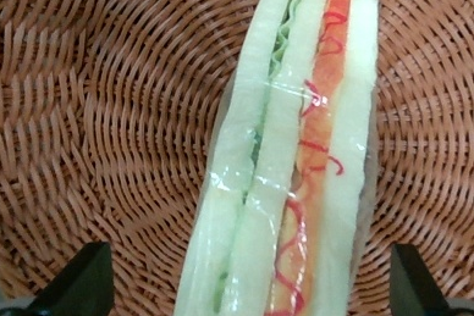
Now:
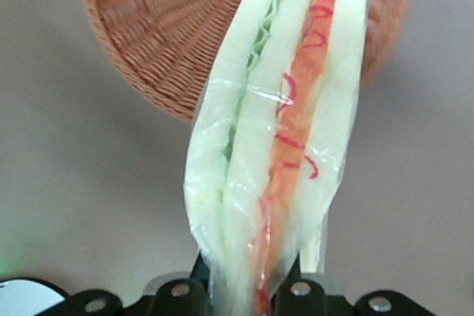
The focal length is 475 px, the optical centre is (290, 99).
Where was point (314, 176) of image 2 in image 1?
moved
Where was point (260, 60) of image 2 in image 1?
moved
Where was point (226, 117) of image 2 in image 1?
moved
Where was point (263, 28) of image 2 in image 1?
moved
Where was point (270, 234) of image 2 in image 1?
moved
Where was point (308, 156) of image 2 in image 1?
moved
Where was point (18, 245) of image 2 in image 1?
out of view
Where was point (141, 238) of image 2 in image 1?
out of view
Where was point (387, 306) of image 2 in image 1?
on the gripper
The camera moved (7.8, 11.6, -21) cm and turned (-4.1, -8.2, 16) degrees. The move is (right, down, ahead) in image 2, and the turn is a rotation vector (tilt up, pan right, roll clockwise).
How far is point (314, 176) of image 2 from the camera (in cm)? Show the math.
Same point in image 1: it moved, so can't triangulate
Depth by eye ≈ 13.9 cm
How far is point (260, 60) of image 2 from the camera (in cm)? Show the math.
Same point in image 1: it moved, so can't triangulate
Depth by eye ≈ 15.9 cm
